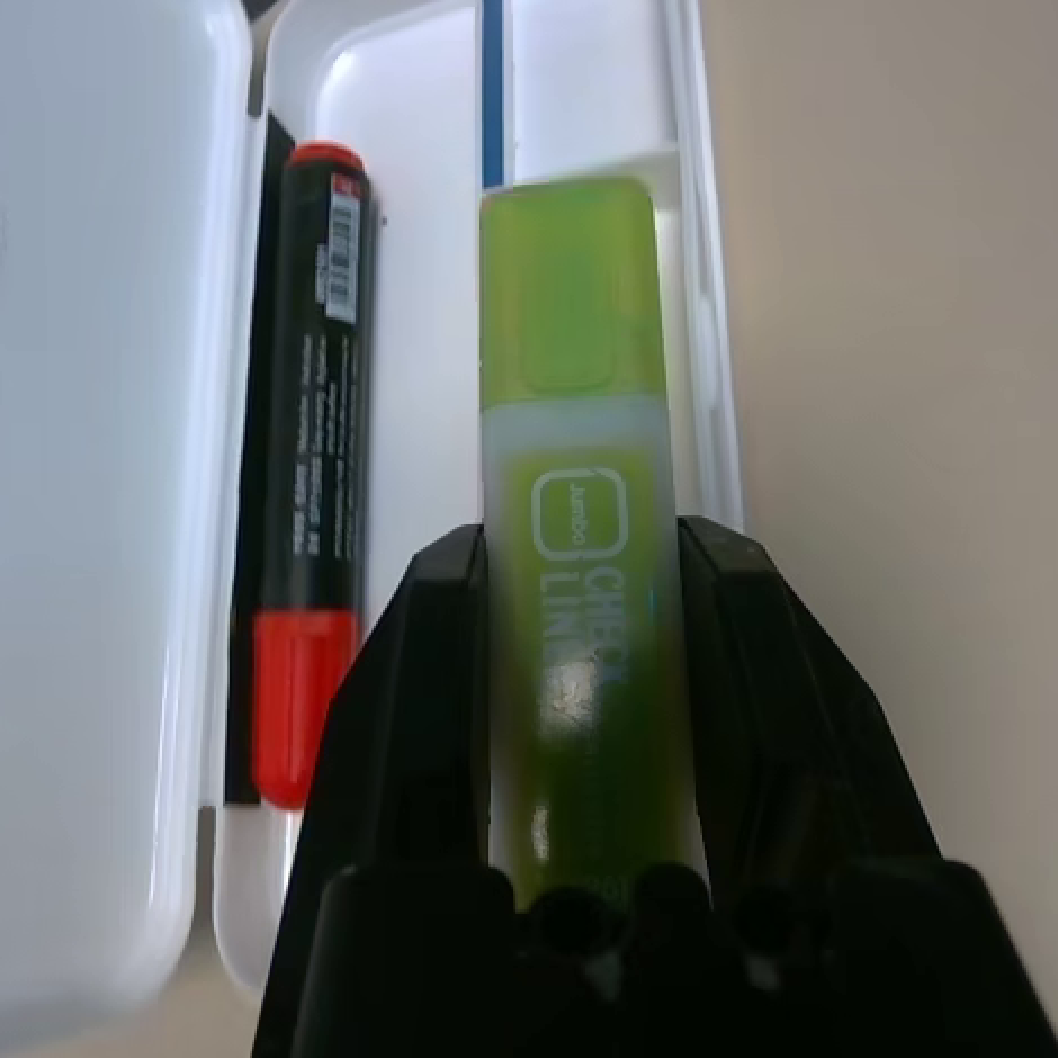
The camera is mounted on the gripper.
<question>Work out how far the lime-green highlighter at column 586, row 620 is from the red marker at column 305, row 624.</question>
<answer>59mm</answer>
<question>Determine the length of the red marker at column 305, row 624.</question>
<answer>122mm</answer>
<question>Depth to the red marker at column 305, row 624, please.</question>
<answer>146mm</answer>
<question>How far back from the lens is the lime-green highlighter at column 586, row 620?</question>
<answer>105mm</answer>
<question>Can you estimate how wide the red marker at column 305, row 624 actually is?</question>
<answer>16mm</answer>
